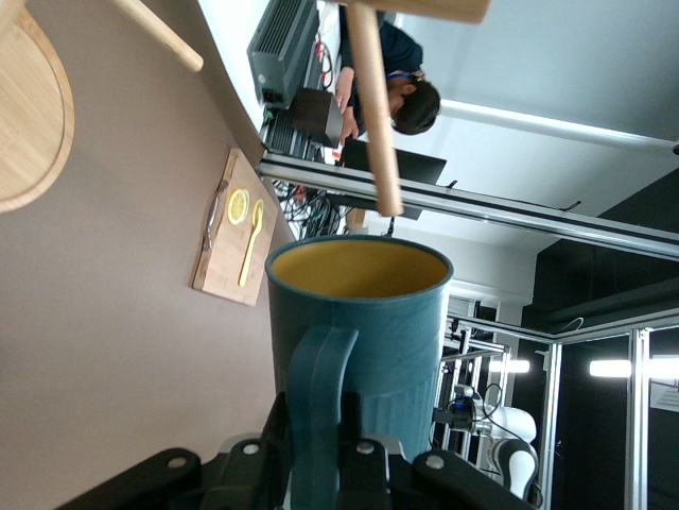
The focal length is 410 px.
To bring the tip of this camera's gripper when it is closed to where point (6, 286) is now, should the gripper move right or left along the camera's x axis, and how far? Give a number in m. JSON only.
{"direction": "left", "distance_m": 0.245}

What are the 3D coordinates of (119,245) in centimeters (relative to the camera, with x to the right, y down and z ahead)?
(-23.8, -1.4, 43.5)

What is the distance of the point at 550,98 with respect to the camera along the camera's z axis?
2912 millimetres

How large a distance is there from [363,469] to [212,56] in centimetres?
58.1

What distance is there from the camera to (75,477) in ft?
1.446

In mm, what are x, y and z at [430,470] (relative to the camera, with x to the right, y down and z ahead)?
(23, 54, 105)

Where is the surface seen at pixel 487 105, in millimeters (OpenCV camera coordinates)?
(1086, -1153, 3070)

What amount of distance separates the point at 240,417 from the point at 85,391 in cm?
72.5

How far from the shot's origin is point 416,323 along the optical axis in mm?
138

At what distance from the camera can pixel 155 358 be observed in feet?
1.853

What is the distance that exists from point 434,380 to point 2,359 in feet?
1.124

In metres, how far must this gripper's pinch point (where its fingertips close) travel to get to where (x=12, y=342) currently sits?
0.300

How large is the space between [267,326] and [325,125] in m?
0.639

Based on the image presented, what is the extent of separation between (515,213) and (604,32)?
2432 mm

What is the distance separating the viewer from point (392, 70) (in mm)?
1677

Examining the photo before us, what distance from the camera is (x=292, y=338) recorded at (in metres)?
0.146

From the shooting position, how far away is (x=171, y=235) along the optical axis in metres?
0.540

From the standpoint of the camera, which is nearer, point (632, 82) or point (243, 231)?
point (243, 231)

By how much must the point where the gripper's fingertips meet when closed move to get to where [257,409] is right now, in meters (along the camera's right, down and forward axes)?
(-0.259, 0.409, 1.127)

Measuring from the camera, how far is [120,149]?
40.6 centimetres

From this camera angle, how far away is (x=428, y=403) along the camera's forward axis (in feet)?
0.523

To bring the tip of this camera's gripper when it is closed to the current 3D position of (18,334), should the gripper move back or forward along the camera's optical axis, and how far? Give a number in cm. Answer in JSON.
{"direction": "forward", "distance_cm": 16.5}

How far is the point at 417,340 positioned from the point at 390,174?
6.7 cm

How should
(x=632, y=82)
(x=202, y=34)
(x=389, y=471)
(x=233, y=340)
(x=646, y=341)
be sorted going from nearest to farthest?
(x=389, y=471) → (x=202, y=34) → (x=233, y=340) → (x=646, y=341) → (x=632, y=82)

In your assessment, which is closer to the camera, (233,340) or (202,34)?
(202,34)

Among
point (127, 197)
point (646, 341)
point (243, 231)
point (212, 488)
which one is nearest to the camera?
point (212, 488)

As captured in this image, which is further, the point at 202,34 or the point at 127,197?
the point at 202,34
